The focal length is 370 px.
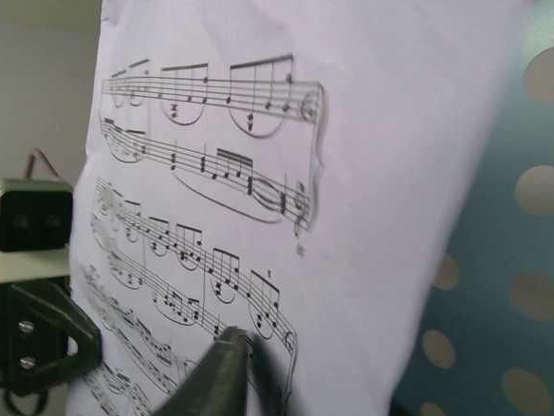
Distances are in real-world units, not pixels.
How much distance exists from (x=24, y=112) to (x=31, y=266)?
65.7cm

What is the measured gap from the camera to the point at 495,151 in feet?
0.497

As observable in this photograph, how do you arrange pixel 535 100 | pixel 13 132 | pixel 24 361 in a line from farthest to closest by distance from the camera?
pixel 13 132
pixel 24 361
pixel 535 100

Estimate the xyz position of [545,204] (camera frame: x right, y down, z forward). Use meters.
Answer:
(0.100, -0.001, 0.137)

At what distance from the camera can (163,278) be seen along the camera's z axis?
0.431ft

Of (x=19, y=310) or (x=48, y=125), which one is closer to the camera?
(x=19, y=310)

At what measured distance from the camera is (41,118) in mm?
760

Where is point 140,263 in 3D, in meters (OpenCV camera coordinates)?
(-0.053, 0.021, 0.143)

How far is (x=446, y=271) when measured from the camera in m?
0.179

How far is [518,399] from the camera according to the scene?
15.5 centimetres

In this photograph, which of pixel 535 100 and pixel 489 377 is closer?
pixel 535 100

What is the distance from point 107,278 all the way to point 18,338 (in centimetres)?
9.5

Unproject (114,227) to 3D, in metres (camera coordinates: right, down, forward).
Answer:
(-0.070, 0.008, 0.160)

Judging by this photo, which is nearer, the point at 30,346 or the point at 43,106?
the point at 30,346

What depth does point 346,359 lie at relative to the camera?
72 millimetres

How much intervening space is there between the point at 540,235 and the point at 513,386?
0.223ft

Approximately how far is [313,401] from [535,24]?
151mm

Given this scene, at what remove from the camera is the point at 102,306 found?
17.2 centimetres

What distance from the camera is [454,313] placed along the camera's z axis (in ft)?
0.583

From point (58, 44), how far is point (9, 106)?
16.8 cm

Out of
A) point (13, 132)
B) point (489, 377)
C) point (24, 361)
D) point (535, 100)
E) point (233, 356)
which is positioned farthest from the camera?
point (13, 132)

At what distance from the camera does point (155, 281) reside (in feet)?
0.446

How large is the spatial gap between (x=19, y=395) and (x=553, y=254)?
0.276m
